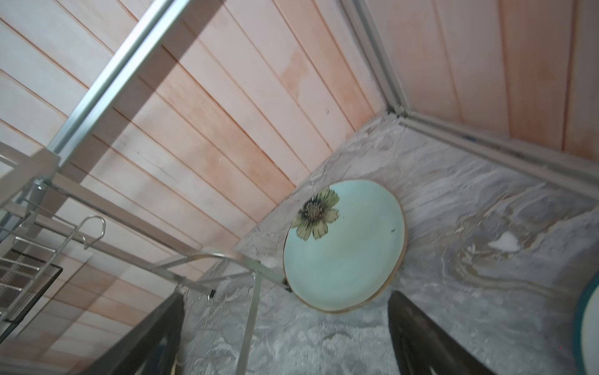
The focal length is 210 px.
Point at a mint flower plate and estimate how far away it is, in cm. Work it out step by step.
Location: (344, 250)
Opposite edges: (308, 304), (381, 186)
Size in the image = √((381 - 308)² + (304 - 186)²) = 139 px
True size ≈ 19.0 cm
Distance from the camera = focal length · true size / size in the image = 210 · 19.0 / 139 = 28.7 cm
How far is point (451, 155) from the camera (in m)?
0.29
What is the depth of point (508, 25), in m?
0.22
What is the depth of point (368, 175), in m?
0.37
